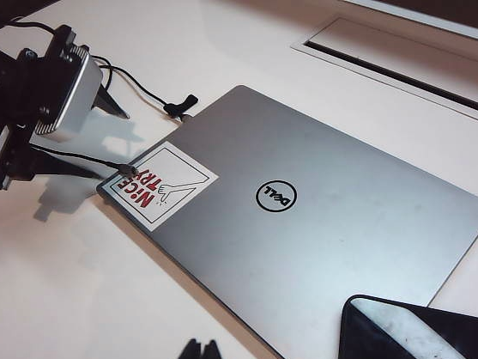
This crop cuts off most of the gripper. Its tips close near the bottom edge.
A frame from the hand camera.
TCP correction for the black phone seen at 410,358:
Right: 12.4 cm; down: 15.1 cm
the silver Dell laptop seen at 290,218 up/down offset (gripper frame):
Down: 12.1 cm
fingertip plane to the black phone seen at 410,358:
11.7 cm
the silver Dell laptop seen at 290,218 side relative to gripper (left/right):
Right
